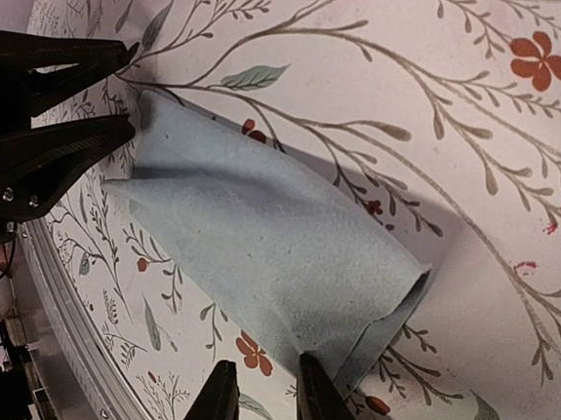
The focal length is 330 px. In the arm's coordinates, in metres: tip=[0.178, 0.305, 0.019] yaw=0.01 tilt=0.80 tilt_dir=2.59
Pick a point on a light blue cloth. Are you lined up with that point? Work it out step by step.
Light blue cloth: at (294, 260)
Where the gripper would land, going straight down: (285, 360)
Gap right in the image ≈ 0.006 m
Gap up in the image ≈ 0.036 m
Image right, in the arm's axes = (cos(yaw), sin(yaw)) = (cos(0.01), sin(0.01)) = (1.000, 0.010)
Image up, in the arm's axes = (-sin(yaw), cos(yaw)) = (-0.010, 1.000)
Move = gap right × image right + gap up × image up = 0.006 × (1.000, 0.010) + 0.036 × (-0.010, 1.000) = (0.006, 0.036) m
Goal = tip + move = (0.178, 0.305) + (0.006, 0.036) = (0.184, 0.341) m
Distance to move = √(0.006² + 0.036²) = 0.036 m
Lined up (within 0.02 m)? 0.036 ≥ 0.02, so no
